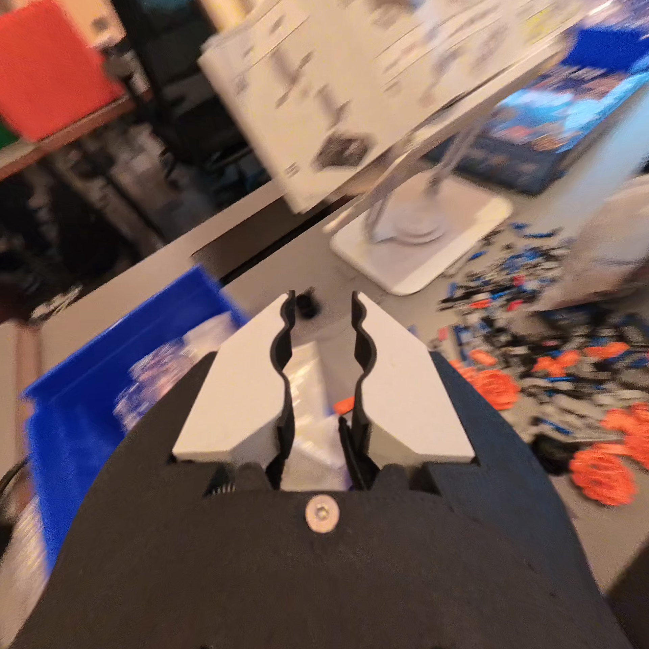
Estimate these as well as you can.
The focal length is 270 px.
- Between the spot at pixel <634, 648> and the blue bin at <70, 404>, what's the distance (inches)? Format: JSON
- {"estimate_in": 20.2}
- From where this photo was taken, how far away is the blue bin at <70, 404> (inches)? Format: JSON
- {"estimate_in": 11.9}
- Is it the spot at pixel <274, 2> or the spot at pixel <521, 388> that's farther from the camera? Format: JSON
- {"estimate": "spot at pixel <521, 388>"}
